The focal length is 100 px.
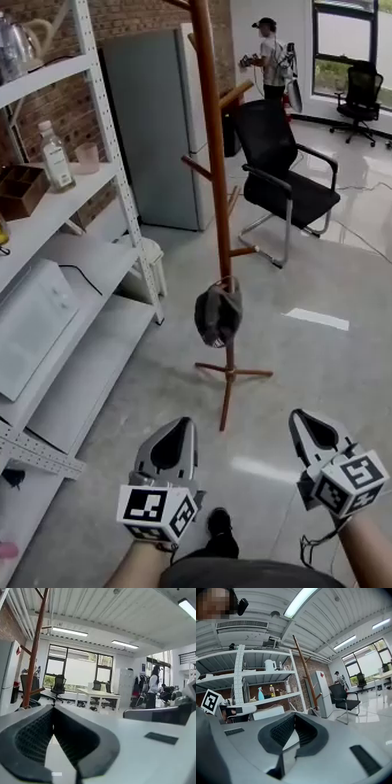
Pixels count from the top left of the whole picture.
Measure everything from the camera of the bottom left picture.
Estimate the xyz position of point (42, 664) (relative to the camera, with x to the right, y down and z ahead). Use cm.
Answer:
(-221.1, -83.3, 374.4)

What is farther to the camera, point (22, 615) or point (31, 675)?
point (22, 615)

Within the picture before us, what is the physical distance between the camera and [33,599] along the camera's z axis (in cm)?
163.1

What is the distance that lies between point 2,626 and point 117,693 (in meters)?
5.151

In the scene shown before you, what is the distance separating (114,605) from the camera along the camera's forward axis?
2198mm

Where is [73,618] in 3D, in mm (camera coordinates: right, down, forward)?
(-593, -1959, 2597)

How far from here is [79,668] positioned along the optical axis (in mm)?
4498

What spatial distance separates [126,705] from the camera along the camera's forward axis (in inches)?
219.95

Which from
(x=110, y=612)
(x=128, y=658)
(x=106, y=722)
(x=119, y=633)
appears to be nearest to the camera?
(x=106, y=722)

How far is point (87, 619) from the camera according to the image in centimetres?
277.6

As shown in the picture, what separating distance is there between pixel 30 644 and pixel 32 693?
426.1 centimetres

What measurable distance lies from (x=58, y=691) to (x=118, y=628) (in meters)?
3.183

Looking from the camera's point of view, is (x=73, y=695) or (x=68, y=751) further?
(x=73, y=695)

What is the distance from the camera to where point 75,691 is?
4509mm

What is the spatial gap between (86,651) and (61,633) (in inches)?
54.88

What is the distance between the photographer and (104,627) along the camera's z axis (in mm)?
3109

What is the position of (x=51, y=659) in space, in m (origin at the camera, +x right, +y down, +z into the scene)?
(-1.875, -1.068, 3.895)

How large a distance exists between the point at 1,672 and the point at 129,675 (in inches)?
211.85

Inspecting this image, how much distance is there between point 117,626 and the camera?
3.220 m

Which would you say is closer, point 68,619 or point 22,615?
point 22,615

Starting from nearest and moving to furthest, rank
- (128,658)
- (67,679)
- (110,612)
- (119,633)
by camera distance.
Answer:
(110,612) → (119,633) → (67,679) → (128,658)

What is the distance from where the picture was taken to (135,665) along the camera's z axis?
19.265ft

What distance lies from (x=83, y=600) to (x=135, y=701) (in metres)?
5.236
